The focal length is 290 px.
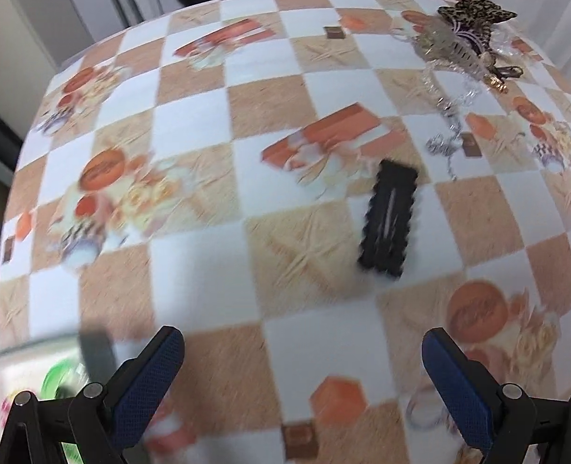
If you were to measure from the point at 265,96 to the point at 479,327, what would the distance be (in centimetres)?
23.2

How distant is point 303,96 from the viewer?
217mm

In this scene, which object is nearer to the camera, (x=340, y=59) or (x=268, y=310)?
(x=268, y=310)

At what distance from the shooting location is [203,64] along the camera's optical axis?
0.783 ft

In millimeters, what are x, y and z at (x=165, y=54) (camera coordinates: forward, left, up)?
(250, 131, 190)

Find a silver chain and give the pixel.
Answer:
(444,140)

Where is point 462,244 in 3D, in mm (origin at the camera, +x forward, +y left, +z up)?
(168, -118, -7)

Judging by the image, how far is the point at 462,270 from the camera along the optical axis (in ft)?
0.531

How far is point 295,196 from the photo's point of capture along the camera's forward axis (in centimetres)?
18.5

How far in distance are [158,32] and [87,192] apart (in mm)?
220

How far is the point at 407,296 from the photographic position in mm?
159

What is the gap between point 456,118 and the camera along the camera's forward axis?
207mm

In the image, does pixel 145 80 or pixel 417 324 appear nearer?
pixel 417 324

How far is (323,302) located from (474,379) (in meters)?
0.102

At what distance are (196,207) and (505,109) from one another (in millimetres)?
304

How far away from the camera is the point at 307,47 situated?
24.1 centimetres

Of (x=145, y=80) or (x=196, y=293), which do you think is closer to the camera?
(x=196, y=293)

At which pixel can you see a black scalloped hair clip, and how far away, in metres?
(388,218), 0.169 metres

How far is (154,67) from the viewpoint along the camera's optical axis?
243mm
